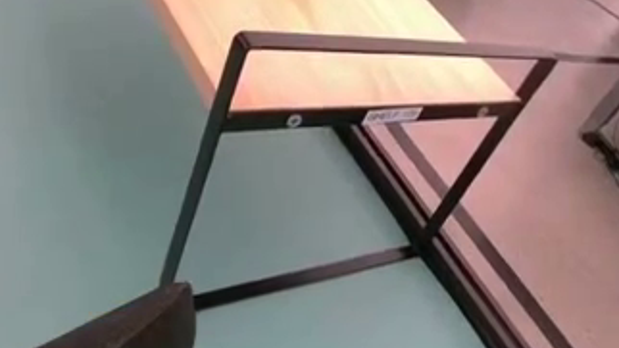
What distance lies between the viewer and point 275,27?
0.320 meters

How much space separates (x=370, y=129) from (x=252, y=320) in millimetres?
213

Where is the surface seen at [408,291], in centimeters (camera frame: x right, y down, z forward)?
(6.9, 8.1, 42.3)

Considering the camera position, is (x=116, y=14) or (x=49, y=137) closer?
(x=49, y=137)

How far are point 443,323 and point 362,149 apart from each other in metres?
0.159

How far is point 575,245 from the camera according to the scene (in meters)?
2.136

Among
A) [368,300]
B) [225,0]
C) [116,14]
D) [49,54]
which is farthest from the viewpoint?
[116,14]

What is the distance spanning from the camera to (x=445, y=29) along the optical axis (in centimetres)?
39.9

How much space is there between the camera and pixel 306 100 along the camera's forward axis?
0.282 m

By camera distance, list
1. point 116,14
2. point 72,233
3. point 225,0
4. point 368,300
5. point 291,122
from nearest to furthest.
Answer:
1. point 291,122
2. point 225,0
3. point 72,233
4. point 368,300
5. point 116,14

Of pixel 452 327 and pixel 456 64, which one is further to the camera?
pixel 452 327

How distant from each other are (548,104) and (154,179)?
2776mm

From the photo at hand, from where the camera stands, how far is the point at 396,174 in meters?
0.488

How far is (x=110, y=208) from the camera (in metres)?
0.384

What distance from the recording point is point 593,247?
2164 millimetres

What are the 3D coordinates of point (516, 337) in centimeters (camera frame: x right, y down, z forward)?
(14.1, 11.1, 40.6)

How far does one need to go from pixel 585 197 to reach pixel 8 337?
2.432 m

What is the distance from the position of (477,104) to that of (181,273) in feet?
0.646

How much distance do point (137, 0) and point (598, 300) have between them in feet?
6.162

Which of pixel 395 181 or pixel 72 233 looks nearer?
pixel 72 233

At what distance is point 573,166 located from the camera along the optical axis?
8.327 feet

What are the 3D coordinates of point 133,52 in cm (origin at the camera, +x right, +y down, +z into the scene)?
(-13.7, -9.5, 50.3)

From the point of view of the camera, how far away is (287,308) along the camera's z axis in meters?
0.378
